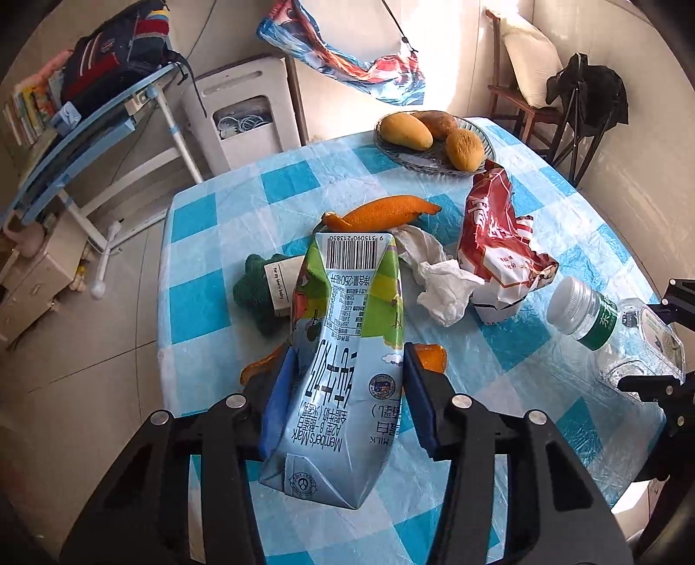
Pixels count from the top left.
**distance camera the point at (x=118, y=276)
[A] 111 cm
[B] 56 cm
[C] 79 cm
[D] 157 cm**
C

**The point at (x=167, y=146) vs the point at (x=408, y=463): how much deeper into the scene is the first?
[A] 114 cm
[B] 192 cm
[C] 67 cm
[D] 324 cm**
C

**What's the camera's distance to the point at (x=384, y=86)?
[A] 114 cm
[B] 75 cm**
B

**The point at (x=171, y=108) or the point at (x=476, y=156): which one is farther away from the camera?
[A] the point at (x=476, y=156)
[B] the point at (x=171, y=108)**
B

